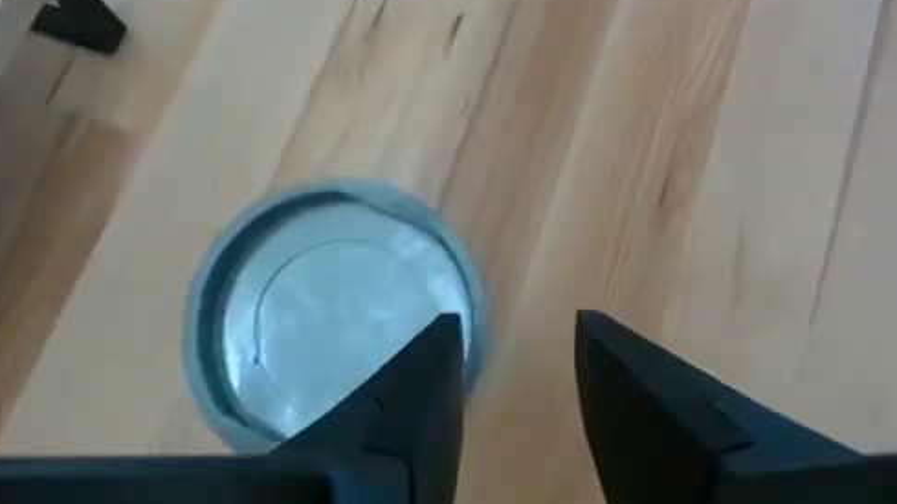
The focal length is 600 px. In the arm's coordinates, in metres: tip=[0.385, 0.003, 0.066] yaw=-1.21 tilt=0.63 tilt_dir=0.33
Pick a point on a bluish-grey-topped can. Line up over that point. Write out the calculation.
Bluish-grey-topped can: pixel (336, 266)
Spot straight below the gripper: (493, 364)
Gap right in the image ≈ -0.038 m
Gap up in the image ≈ 0.018 m
Image right, in the arm's axes = (cos(yaw), sin(yaw)) = (cos(-1.21), sin(-1.21)) = (0.353, -0.936)
Image up, in the arm's axes = (-sin(yaw), cos(yaw)) = (0.936, 0.353)
Move = gap right × image right + gap up × image up = -0.038 × (0.353, -0.936) + 0.018 × (0.936, 0.353) = (0.003, 0.042) m
Goal = tip + move = (0.385, 0.003) + (0.003, 0.042) = (0.388, 0.045) m
Distance to move = √(0.003² + 0.042²) = 0.042 m
Lined up before moving (within 0.02 m)? 0.042 ≥ 0.02, so no
